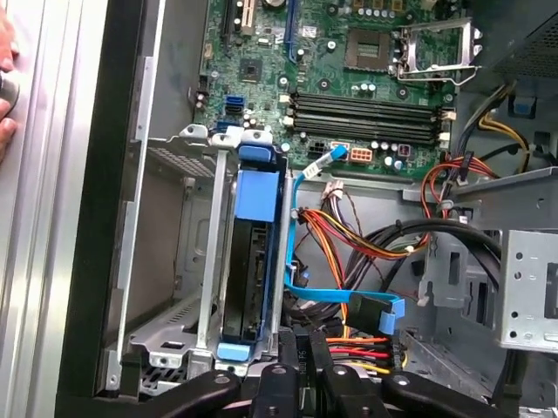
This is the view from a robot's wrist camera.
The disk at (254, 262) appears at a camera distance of 191 mm.
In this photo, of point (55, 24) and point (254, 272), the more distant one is point (55, 24).
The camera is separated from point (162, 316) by 244 mm.
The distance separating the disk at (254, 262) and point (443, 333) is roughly 218 mm.
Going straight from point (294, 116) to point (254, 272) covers 186 mm.
